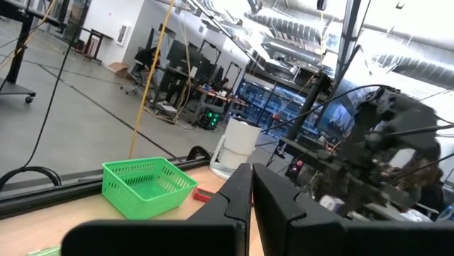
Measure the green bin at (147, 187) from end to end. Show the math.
Physical size ≈ 16.9 cm
Edge pixels: (102, 192), (197, 183)
Size in the image = √((197 - 102)² + (192 - 183)²) = 95 px
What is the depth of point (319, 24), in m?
3.656
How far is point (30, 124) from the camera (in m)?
2.091
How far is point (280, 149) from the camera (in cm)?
127.2
